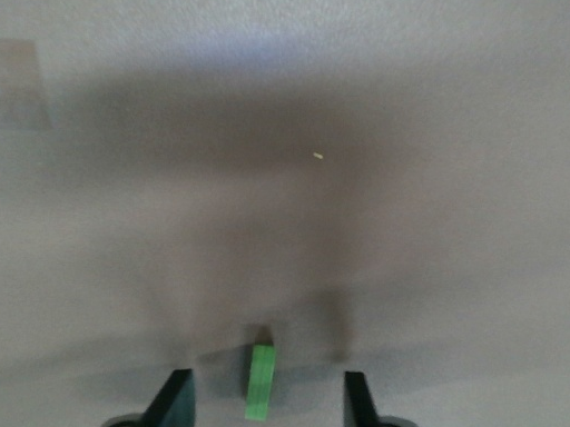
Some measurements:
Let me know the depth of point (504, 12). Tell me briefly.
Maybe 11.5 centimetres.
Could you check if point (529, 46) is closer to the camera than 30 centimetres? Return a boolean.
True
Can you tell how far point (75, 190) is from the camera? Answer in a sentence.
It's roughly 13.3 centimetres from the lens.
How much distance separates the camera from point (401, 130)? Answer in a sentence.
It's roughly 12.6 centimetres from the lens.
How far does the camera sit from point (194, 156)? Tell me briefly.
About 12.9 centimetres.
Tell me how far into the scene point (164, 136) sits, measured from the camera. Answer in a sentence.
The depth is 12.7 centimetres.
